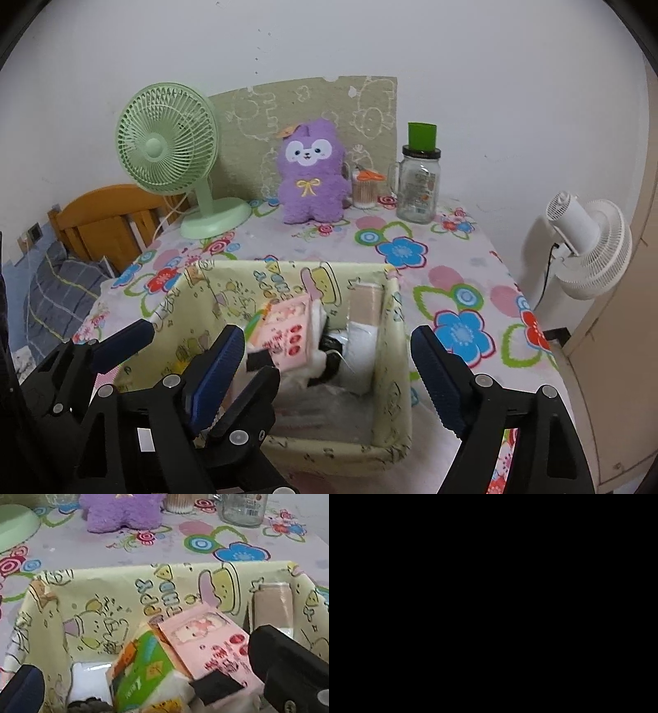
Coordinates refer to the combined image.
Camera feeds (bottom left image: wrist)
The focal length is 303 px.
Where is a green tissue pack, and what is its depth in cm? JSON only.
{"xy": [144, 673], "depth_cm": 16.9}
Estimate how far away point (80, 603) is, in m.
0.203
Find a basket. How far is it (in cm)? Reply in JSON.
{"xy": [41, 633], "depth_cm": 17.5}
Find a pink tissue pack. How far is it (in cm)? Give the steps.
Position in the image: (208, 648)
Opposite edges: (182, 671), (246, 632)
Span in pixels = √((246 - 182)² + (671 - 632)²) = 75 px
Physical span ≈ 4.2 cm
Distance = focal length × physical span / span in pixels = 303 × 4.2 / 75 = 17.0 cm
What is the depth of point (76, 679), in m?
0.226
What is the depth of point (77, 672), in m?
0.231
